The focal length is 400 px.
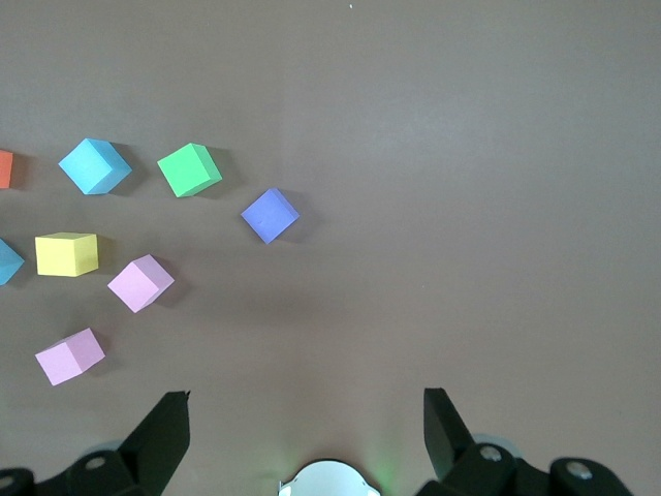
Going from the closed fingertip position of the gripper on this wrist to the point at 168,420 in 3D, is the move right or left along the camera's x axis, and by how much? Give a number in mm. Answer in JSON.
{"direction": "left", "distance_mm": 43}

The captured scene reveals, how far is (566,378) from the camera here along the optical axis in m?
0.688

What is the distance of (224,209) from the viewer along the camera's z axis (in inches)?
26.10

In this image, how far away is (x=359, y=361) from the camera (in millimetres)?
700

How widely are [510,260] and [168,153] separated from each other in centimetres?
58.7

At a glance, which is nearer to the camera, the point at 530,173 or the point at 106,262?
the point at 530,173

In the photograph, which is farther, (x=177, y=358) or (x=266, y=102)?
(x=177, y=358)

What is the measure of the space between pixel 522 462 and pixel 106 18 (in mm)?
772

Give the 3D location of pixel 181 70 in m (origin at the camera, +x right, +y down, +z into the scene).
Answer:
(-0.239, -0.282, 0.625)

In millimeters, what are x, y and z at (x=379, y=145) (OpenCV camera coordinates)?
(73, -165, 631)

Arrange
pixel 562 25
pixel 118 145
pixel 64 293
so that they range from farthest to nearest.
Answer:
pixel 64 293, pixel 118 145, pixel 562 25

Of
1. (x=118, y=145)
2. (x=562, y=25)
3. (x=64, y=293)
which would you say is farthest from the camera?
(x=64, y=293)

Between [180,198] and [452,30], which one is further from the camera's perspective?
[180,198]

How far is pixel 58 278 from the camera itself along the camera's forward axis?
0.698 meters

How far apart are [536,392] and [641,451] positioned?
0.725 feet

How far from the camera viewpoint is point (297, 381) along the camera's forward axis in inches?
28.07

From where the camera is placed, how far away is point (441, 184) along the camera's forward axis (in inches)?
25.11

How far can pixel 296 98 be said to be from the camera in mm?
625

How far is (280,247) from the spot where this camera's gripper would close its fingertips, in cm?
51.6

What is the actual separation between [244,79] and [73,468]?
620 mm

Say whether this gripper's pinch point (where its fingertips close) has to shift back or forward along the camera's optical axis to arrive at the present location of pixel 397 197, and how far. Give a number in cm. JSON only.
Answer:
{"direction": "forward", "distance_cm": 48.2}

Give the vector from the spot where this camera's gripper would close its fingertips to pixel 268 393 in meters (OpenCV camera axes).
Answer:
(-0.107, 0.199, 0.556)

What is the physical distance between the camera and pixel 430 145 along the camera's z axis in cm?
62.8

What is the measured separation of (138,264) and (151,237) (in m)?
0.063

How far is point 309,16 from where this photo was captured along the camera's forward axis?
1.973 ft

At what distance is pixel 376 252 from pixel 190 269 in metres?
0.318

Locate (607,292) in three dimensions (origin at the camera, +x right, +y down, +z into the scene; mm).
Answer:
(455, 72, 656)
